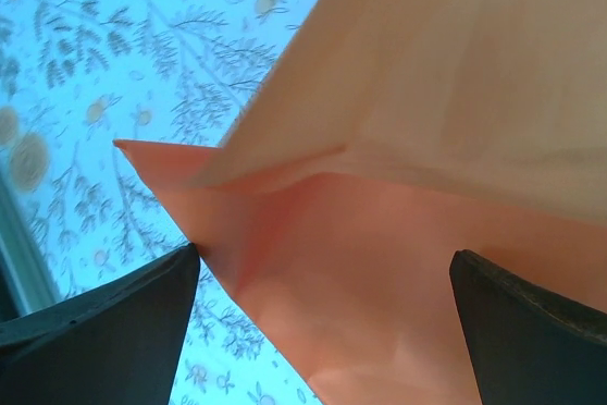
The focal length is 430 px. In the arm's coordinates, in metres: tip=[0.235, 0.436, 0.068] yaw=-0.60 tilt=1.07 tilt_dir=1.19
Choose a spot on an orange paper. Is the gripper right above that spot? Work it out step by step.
Orange paper: pixel (468, 94)
Spot straight below the gripper: (361, 262)
Gap right in the picture ≈ 0.049 m
Gap up in the picture ≈ 0.072 m
Picture right, in the arm's axes = (cos(yaw), sin(yaw)) = (cos(-0.60), sin(-0.60)) = (0.825, -0.565)
Picture up, in the arm's axes = (-sin(yaw), cos(yaw)) = (0.565, 0.825)
Move = gap right × picture right + gap up × picture up = 0.049 × (0.825, -0.565) + 0.072 × (0.565, 0.825) = (0.081, 0.032) m
Target = tip + move = (0.235, 0.436) + (0.081, 0.032) = (0.316, 0.468) m
Distance to move = √(0.081² + 0.032²) = 0.087 m
Lined up (within 0.02 m)? 0.087 ≥ 0.02, so no
